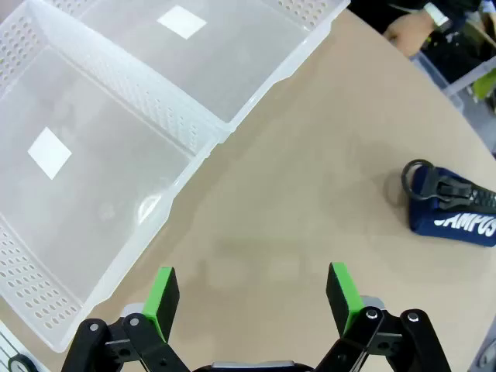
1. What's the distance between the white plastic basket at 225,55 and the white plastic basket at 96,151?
6.7 inches
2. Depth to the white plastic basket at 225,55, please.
11.2 inches
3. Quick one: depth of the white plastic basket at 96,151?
9.8 inches
